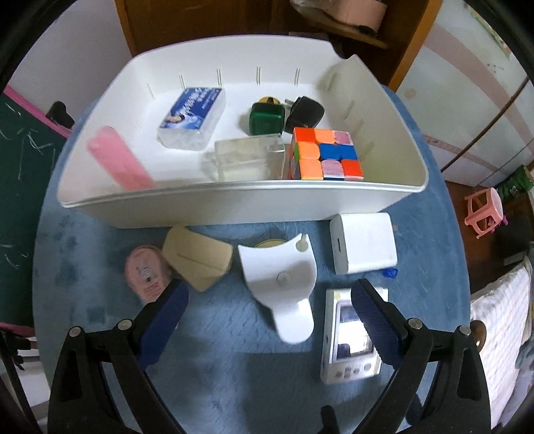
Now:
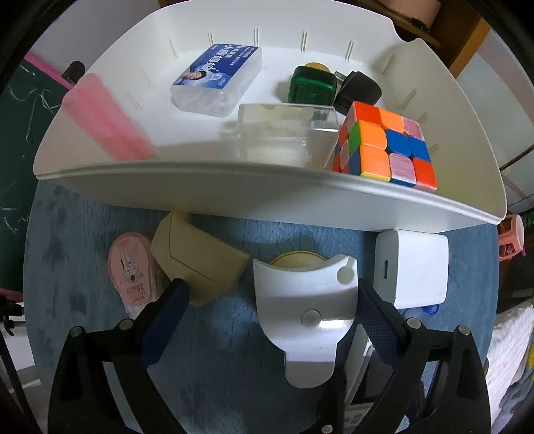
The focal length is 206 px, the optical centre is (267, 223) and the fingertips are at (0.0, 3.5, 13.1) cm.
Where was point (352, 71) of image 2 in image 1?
[299, 97]
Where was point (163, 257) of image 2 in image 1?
[172, 258]
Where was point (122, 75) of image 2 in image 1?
[115, 121]
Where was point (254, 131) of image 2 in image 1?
[227, 159]
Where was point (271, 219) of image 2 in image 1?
[247, 222]
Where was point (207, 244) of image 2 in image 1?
[204, 242]
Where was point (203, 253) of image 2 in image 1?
[202, 249]
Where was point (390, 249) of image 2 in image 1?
[339, 229]
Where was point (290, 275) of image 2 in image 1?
[263, 250]
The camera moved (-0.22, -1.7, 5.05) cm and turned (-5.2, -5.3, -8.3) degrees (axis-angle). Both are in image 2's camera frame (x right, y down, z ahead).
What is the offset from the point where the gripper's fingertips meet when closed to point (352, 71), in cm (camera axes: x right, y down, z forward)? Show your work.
Same point in image 1: (299, 97)
Lens distortion: too large to triangulate
Depth by eye ≈ 15.2 cm
Right of the camera ≈ 8.6 cm
Down from the camera ≈ -15.3 cm
From the fingertips = (right, down, depth) - fingertips = (8.6, -15.3, 15.2) - (0.0, 3.5, 13.1) = (8.6, -18.8, 2.1) cm
Between the fingers? no
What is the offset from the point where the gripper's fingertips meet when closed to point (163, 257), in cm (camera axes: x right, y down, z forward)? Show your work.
Same point in image 1: (172, 258)
Lens distortion: large, but it has little effect on this depth
Without the rotation = (172, 258) rotated by (5.2, 5.3, 8.3) degrees = (192, 226)
Disparity in y = 226 - 257 = -31 px
Pixels from centre = 226 - 223 = 3 px
Depth = (focal length · move down - pixels from centre · move ahead) / disparity = (206 · (-1.7) - 3 · 5.05) / (-31) = (-350.2 - 15.15) / (-31) = -365.35 / (-31) = 11.8 cm
Right of the camera ≈ -6.6 cm
Down from the camera ≈ 2.2 cm
From the fingertips = (right, down, depth) - fingertips = (-6.6, 2.2, 11.8) - (0.0, 3.5, 13.1) = (-6.6, -1.3, -1.3) cm
Between the fingers? no
